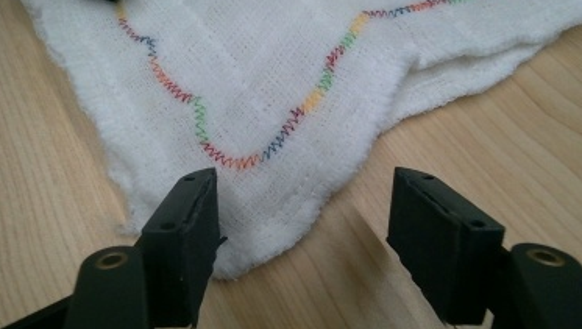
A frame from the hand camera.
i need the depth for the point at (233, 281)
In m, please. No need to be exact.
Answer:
0.10
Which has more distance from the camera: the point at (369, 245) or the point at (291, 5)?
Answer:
point at (291, 5)
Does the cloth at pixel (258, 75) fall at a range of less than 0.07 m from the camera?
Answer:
No.
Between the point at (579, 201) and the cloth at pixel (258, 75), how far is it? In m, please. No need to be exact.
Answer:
0.13
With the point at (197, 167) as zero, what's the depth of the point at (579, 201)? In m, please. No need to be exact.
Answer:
0.02
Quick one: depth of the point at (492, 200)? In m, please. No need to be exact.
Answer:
0.12
